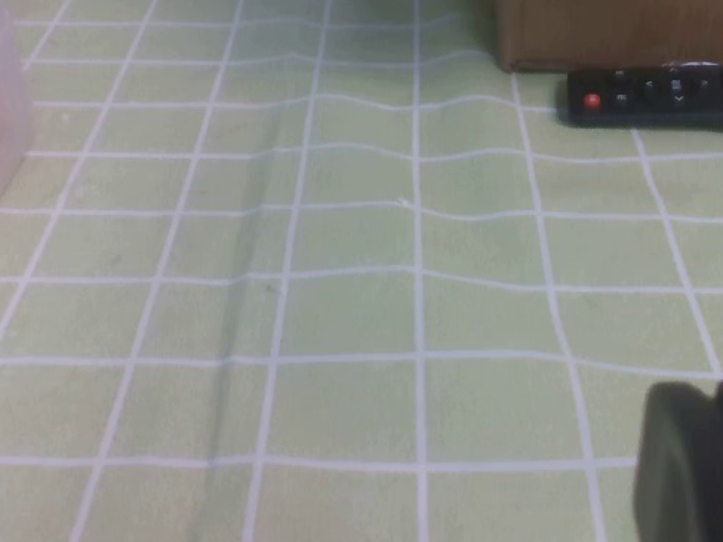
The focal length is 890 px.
Find the depth of point 714,239. I need it in inches. -> ~13.3in
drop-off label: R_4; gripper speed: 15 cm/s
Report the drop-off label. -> R_4
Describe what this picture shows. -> A light green surface with a white grid pattern has a black remote beside a brown object at the upper right, a pale object at the left edge and a blurry dark shape at the lower right.
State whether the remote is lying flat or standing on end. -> The remote is lying flat.
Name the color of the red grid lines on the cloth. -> White
How far off is point 602,128 from point 714,239? I need it in inches. -> ~3.2in
